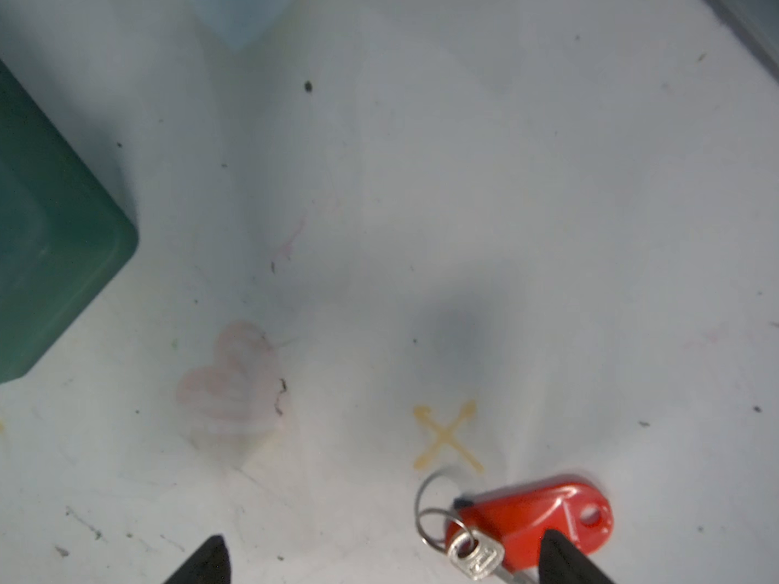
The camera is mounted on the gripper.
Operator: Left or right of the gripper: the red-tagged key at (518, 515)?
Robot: Right
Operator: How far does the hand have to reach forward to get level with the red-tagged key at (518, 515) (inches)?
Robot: ~0.6 inches
